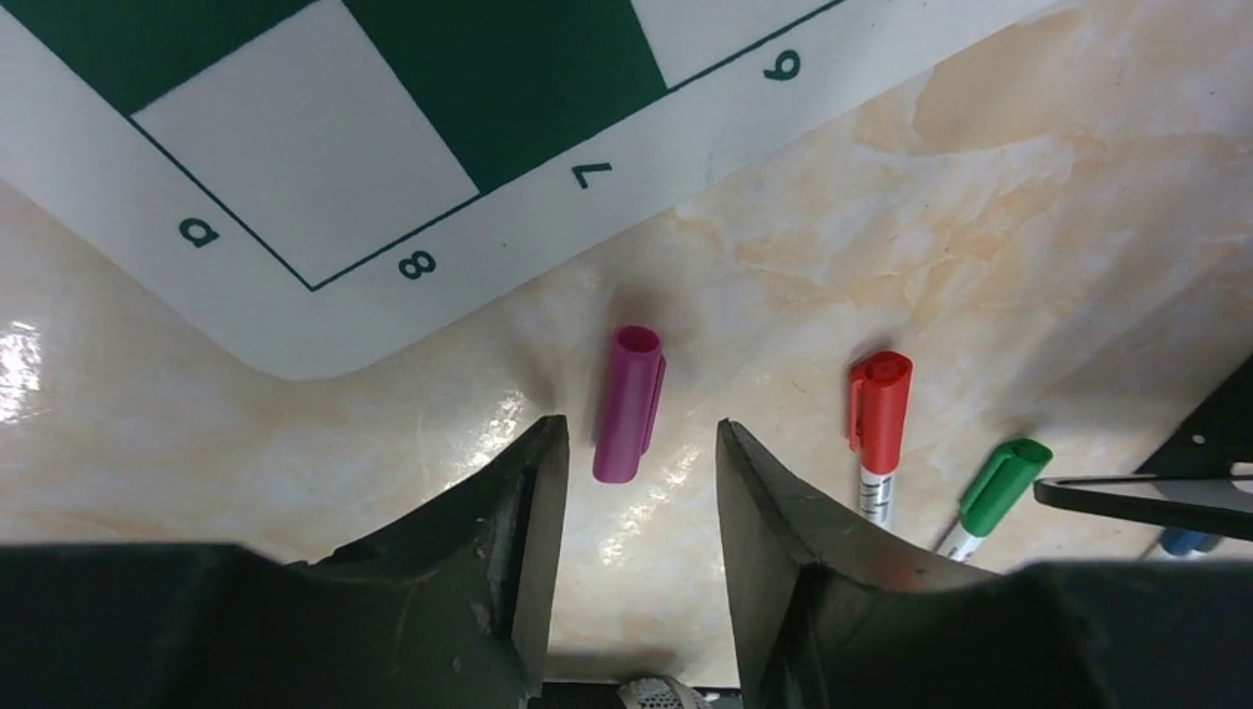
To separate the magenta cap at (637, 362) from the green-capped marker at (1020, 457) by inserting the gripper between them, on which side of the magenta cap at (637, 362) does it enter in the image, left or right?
right
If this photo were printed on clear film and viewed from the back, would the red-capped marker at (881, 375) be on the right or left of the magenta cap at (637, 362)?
left
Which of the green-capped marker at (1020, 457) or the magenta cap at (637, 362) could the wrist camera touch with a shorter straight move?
the magenta cap
